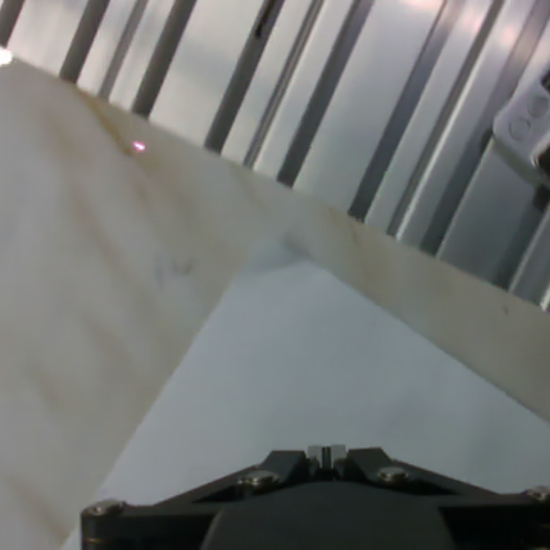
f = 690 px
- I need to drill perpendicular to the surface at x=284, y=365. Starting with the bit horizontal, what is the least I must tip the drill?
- Approximately 88 degrees.
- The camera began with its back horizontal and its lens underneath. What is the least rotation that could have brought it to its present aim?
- Approximately 12 degrees.
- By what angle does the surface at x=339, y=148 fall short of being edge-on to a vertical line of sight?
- Approximately 88 degrees.
